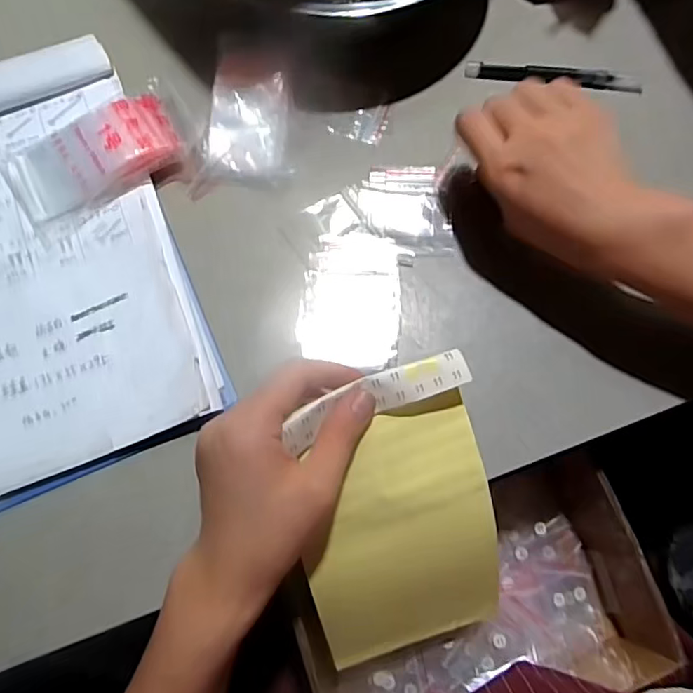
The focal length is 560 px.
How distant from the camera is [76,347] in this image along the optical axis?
36.5 cm

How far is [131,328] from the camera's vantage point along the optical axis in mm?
367

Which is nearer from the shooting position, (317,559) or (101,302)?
(317,559)

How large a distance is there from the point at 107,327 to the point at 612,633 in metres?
0.455

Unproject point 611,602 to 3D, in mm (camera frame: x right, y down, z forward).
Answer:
(213, 205, 448)

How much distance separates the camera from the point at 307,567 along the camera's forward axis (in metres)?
0.336

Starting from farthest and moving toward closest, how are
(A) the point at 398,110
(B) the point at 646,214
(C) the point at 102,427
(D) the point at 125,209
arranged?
(A) the point at 398,110 > (D) the point at 125,209 > (C) the point at 102,427 > (B) the point at 646,214

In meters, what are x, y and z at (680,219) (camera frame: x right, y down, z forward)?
(0.181, -0.069, 0.303)

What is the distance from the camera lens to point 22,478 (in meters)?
0.340

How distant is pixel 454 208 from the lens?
0.410 m

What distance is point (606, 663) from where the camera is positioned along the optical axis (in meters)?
0.438

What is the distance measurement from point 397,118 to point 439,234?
0.105m

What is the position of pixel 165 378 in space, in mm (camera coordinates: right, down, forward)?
(-114, 20, 353)

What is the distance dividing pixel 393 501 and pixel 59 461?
0.672ft

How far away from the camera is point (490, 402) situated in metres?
0.371

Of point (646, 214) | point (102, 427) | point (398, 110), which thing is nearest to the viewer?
point (646, 214)

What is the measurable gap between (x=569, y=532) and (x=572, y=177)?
0.299m

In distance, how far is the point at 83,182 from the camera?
385 millimetres

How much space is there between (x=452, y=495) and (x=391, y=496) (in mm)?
40

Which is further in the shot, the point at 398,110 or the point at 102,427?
the point at 398,110

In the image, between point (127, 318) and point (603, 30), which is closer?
point (127, 318)

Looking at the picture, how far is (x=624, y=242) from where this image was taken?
0.311m

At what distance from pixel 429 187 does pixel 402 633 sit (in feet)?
1.053
